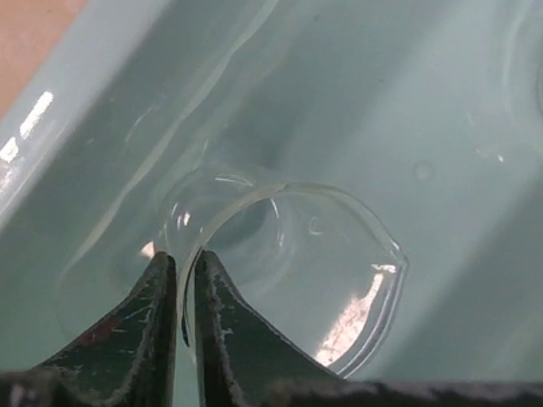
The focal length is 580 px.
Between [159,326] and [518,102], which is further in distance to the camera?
[518,102]

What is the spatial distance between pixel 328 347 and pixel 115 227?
0.330 feet

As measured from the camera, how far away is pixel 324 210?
23.7 centimetres

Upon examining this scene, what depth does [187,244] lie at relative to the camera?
0.738 feet

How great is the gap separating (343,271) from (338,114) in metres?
0.064

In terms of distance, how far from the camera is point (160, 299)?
0.352 ft

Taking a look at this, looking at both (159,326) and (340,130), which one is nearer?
(159,326)

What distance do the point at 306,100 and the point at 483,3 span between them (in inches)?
3.20

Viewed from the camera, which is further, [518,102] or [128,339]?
[518,102]

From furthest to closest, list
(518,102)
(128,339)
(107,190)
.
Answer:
(518,102) → (107,190) → (128,339)

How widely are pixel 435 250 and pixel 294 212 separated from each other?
2.50 inches

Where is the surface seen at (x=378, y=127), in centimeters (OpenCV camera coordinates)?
(4.3, -3.1, 24.1)

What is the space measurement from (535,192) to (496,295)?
4.5 cm

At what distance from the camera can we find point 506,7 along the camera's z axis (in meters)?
0.242

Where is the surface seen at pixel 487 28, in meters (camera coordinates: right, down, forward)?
(0.086, -0.071, 0.242)

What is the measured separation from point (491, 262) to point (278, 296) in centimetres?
9.2

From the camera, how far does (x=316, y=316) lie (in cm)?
23.8

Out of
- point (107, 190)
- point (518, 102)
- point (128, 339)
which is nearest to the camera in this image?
point (128, 339)

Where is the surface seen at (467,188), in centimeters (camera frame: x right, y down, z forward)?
(8.0, -0.6, 24.8)

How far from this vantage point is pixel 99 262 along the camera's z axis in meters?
0.236

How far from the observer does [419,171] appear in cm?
24.5

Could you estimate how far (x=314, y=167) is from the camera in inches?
9.44

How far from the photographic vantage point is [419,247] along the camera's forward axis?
249mm
